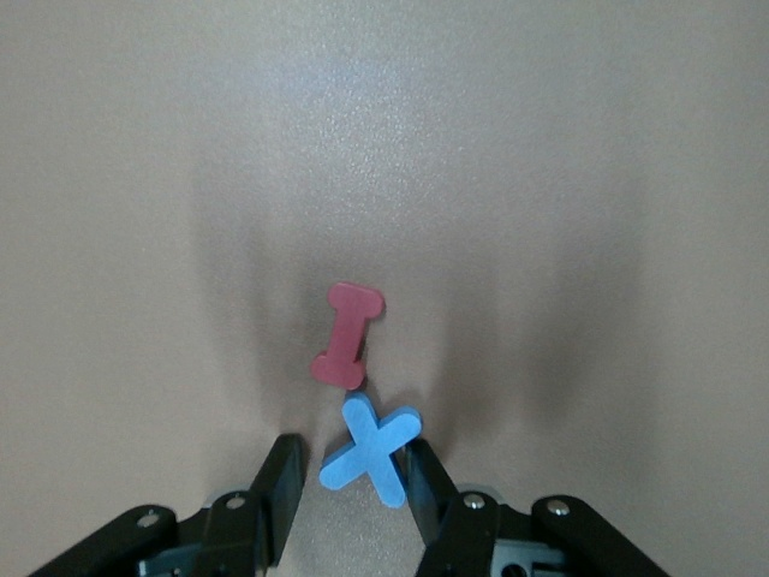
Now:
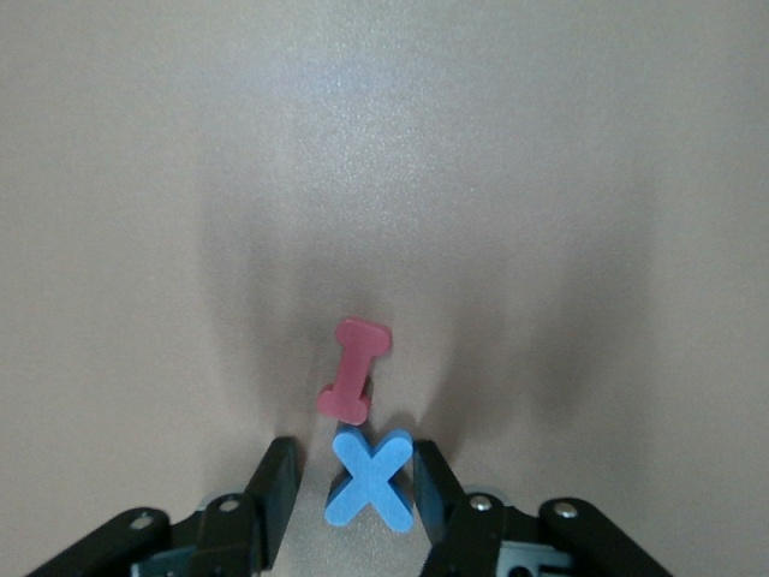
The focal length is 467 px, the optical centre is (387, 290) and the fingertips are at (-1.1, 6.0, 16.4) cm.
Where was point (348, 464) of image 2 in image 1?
[352, 429]
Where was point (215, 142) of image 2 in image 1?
[210, 140]
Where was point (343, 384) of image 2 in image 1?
[336, 348]
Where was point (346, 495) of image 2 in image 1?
[344, 461]
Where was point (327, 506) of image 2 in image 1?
[322, 469]
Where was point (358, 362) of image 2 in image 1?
[351, 325]
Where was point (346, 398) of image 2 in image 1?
[340, 362]
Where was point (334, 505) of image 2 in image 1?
[330, 469]
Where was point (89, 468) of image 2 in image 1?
[94, 466]
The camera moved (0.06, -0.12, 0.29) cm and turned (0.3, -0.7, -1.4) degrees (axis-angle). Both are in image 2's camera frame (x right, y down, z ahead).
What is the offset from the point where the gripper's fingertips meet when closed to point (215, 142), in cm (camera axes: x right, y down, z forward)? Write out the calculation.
In image 1: (210, 140)
Lens distortion: small
Corrected for the turn = (210, 140) rotated by (-0.3, 0.7, 1.4) degrees = (220, 139)
Disparity in x = 220 − 215 = 5 px, too small to triangulate
Estimated depth ≈ 14.6 cm
Right of the camera = (x − centre x) × depth / focal length = (215 − 387) × 14.6 / 467 = -5.4 cm
Down from the camera = (y − centre y) × depth / focal length = (142 − 290) × 14.6 / 467 = -4.6 cm
Offset = (right, down, depth) − fingertips = (-5.4, -4.6, 14.6) − (-1.1, 6.0, 16.4) = (-4.3, -10.6, -1.8) cm
Would the fingertips close on that exact spot? no
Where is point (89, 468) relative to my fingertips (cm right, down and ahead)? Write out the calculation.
In image 1: (94, 466)
Lens distortion: small
Corrected for the turn = (94, 466) rotated by (-0.3, 0.7, 1.4) degrees = (97, 460)
Disparity in x = 97 − 89 = 8 px, too small to triangulate
Estimated depth ≈ 16.2 cm
Right of the camera ≈ -10.5 cm
Down from the camera ≈ 6.3 cm
Offset = (right, down, depth) − fingertips = (-10.5, 6.3, 16.2) − (-1.1, 6.0, 16.4) = (-9.4, 0.3, -0.2) cm
Would the fingertips close on that exact spot? no
